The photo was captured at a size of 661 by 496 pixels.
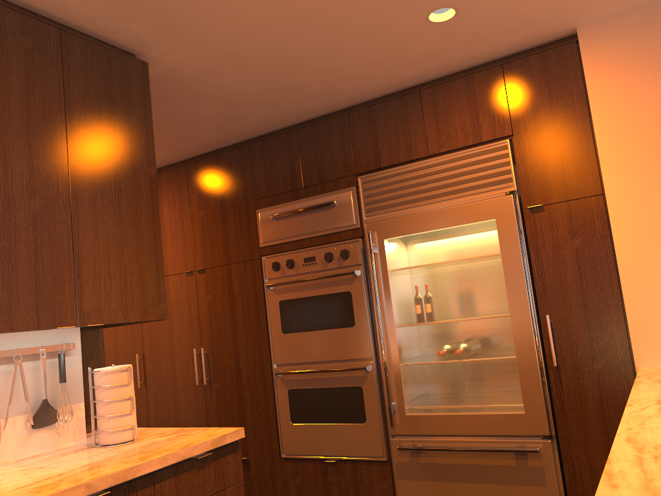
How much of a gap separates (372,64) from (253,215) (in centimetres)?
137

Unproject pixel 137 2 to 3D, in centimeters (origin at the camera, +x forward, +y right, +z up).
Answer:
(222, -75, 95)

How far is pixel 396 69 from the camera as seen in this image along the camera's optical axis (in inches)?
122

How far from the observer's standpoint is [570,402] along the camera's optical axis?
2.82m

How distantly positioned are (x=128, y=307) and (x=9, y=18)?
45.3 inches

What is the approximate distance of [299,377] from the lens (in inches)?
143

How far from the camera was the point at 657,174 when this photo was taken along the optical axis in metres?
2.64

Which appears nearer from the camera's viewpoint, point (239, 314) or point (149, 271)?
point (149, 271)

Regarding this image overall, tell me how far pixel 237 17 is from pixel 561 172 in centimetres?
173

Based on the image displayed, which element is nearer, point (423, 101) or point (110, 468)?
point (110, 468)

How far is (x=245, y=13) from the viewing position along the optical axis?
2388 mm

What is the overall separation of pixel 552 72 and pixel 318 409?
2334mm

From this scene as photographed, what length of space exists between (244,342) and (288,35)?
6.83 ft

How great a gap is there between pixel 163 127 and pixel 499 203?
2081mm

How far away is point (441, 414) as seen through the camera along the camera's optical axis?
10.3 feet

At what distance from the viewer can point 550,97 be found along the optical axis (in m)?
2.94

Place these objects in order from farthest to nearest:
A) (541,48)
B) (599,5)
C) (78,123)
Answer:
(541,48) > (599,5) > (78,123)

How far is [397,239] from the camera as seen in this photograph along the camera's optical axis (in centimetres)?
333

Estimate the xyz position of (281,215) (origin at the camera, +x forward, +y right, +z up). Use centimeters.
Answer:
(372, -32, 21)

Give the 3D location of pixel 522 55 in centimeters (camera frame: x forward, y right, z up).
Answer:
(306, 103, 103)

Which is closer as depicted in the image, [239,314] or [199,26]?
[199,26]

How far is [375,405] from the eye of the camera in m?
3.35

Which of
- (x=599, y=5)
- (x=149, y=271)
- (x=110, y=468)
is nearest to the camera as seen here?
(x=110, y=468)
